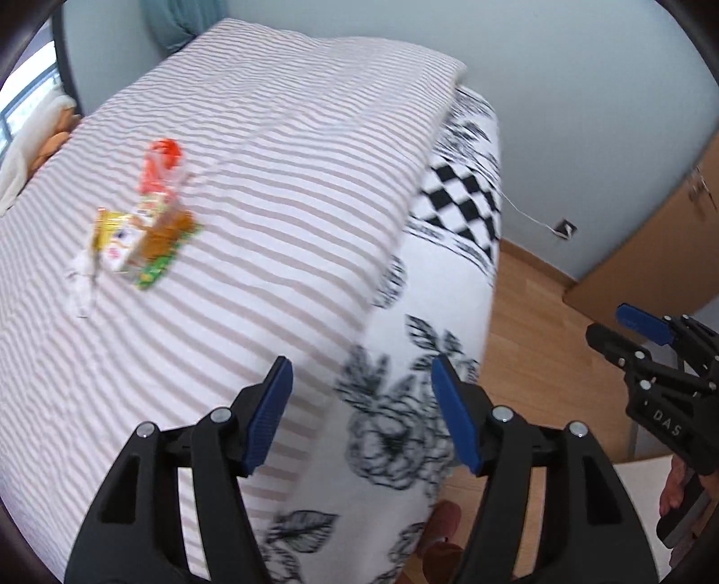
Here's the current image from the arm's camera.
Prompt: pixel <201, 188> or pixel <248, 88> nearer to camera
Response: pixel <201, 188>

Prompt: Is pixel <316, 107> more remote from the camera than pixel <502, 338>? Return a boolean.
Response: false

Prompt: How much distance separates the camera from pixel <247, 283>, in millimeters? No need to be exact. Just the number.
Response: 237

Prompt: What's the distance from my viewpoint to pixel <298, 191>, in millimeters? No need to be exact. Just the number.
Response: 300

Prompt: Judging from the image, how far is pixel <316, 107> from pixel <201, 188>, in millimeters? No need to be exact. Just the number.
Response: 262

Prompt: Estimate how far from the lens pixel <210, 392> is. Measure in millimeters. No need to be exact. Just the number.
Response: 187

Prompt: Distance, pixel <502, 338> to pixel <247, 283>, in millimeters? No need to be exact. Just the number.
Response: 1063

